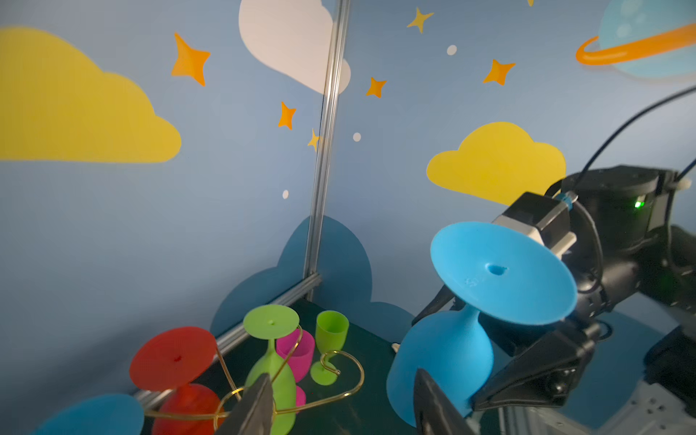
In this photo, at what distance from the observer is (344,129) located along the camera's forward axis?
0.78 m

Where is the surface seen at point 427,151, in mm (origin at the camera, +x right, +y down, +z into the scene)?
(236, -223, 686)

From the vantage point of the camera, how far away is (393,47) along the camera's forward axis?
0.66 metres

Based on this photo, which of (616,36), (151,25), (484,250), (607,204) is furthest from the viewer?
(616,36)

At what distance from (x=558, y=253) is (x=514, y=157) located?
0.55 metres

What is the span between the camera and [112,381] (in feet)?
1.45

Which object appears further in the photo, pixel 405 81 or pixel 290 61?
pixel 405 81

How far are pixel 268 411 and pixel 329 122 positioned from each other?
78.3cm

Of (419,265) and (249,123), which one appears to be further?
(419,265)

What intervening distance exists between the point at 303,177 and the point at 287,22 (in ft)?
1.16

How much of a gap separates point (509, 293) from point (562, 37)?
2.269 feet

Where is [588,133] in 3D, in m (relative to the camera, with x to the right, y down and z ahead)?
(0.538, -0.214, 0.537)

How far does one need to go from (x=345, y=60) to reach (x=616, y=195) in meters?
0.73

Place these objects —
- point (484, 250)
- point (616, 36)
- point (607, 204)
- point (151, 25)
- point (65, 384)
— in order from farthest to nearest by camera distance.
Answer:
point (616, 36) → point (65, 384) → point (151, 25) → point (607, 204) → point (484, 250)

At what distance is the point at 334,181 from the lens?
0.83 m

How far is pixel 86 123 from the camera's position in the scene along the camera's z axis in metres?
0.31

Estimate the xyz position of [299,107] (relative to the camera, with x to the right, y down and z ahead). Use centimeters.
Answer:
(-11.9, -32.2, 65.2)

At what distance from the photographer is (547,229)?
16.4 cm

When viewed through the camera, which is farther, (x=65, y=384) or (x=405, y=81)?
(x=405, y=81)

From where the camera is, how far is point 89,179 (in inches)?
13.11

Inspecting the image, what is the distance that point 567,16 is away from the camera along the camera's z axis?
0.51 metres

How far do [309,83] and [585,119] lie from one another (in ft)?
2.13

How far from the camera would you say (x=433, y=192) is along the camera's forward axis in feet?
2.32
